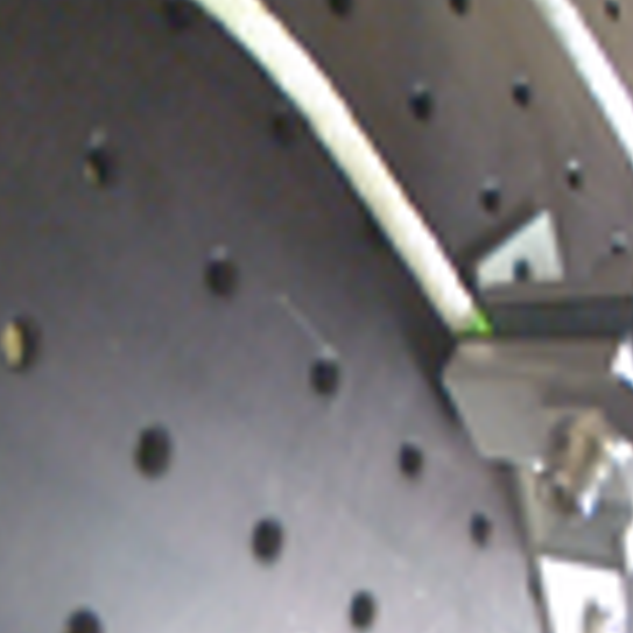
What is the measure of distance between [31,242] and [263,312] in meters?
0.04

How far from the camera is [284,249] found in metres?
0.13

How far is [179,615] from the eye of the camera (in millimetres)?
115

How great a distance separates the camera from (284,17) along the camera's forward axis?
0.435ft

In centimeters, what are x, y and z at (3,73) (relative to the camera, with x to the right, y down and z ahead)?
(-4.7, -2.8, 10.2)

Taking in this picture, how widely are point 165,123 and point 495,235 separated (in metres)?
0.08

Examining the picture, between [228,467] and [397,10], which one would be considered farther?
[397,10]

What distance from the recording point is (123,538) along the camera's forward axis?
0.361ft

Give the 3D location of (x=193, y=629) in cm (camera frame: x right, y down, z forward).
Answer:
(-2.0, 3.9, 11.6)

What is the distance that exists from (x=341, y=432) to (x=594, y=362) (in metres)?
0.05

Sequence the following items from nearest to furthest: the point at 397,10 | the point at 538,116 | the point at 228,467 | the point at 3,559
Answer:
the point at 3,559 < the point at 228,467 < the point at 397,10 < the point at 538,116

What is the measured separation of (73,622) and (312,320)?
0.06 metres

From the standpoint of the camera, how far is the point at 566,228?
7.10 inches

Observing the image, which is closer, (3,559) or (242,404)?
(3,559)

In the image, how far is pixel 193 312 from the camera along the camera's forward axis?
4.70 inches

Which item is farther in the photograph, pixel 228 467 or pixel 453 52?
pixel 453 52

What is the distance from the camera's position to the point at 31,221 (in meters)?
0.10

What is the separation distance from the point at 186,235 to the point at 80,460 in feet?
0.11

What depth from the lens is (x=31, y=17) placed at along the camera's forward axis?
0.10 metres

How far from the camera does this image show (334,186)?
13.7 centimetres

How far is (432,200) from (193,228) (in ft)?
0.18

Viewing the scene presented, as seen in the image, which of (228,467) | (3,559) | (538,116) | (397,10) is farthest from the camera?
(538,116)

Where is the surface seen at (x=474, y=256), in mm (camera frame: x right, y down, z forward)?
(35, -10, 159)
